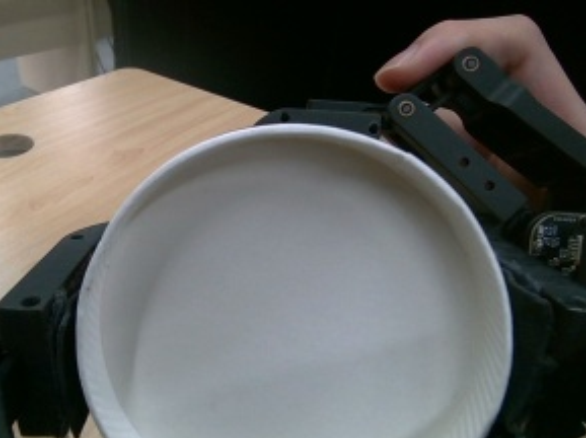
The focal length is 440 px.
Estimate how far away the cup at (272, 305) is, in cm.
7.6
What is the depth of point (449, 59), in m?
0.132
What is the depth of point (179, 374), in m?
0.082
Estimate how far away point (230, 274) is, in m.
0.083
